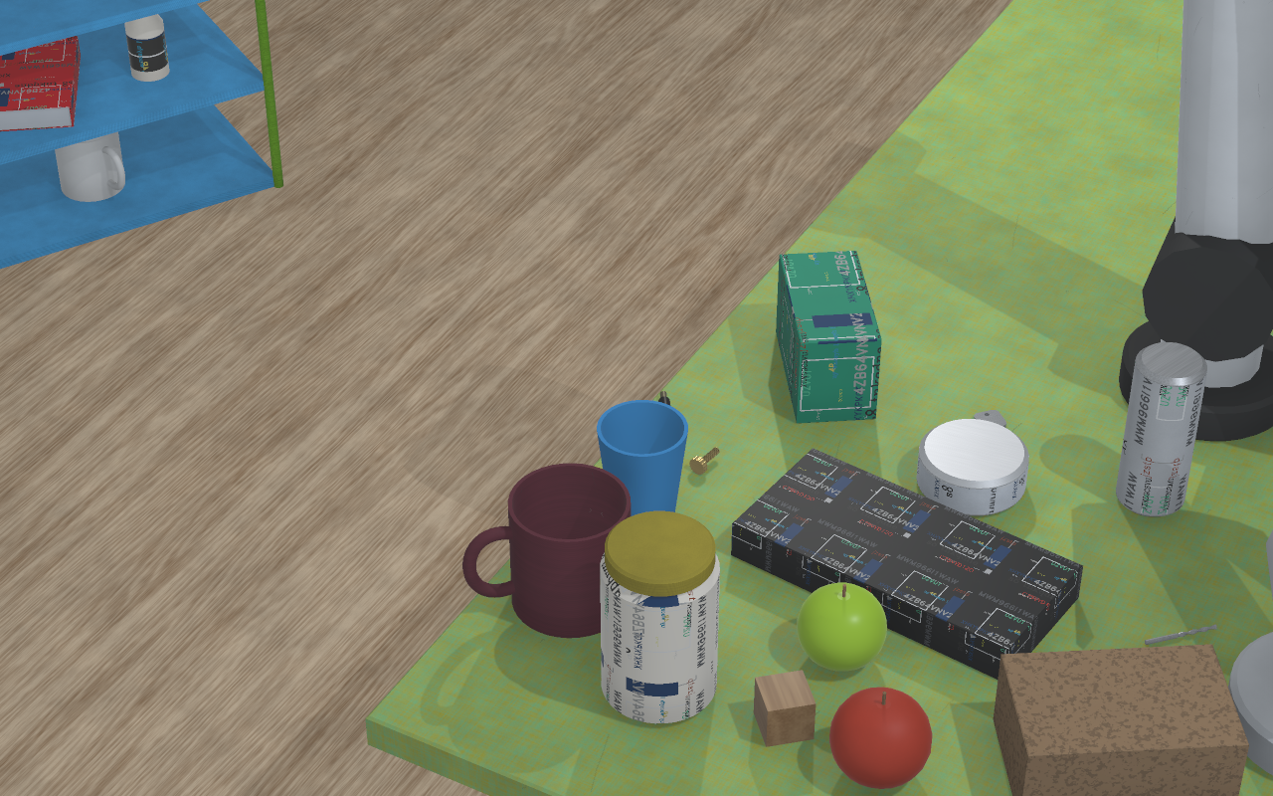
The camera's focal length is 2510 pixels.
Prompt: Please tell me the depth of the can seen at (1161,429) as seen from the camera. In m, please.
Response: 1.88 metres.

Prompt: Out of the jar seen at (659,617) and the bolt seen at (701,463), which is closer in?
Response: The jar.

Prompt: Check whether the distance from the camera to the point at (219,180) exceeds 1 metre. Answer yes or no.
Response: Yes.

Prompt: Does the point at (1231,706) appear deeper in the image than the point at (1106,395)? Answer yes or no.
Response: No.

